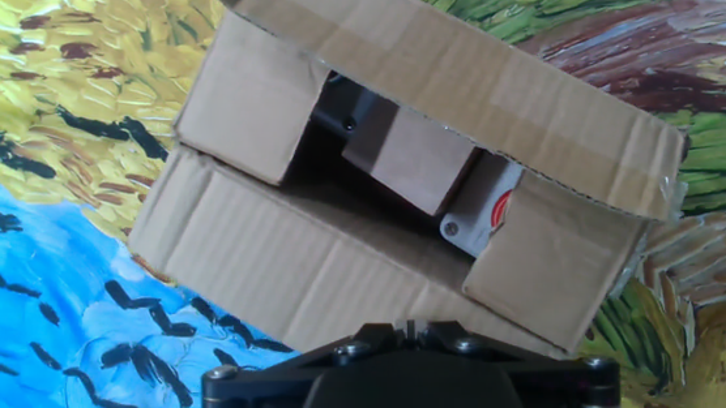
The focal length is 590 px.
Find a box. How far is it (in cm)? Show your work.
Pixel: (317, 266)
Opposite edges: (193, 91), (602, 296)
Size in pixels = √((602 - 193)² + (296 - 91)²) = 457 px
Physical size ≈ 20.6 cm
Depth = focal length × physical size / size in pixels = 590 × 20.6 / 457 = 26.6 cm
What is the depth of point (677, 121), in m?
0.390
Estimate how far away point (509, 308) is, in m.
0.259
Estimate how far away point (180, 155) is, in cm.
27.5
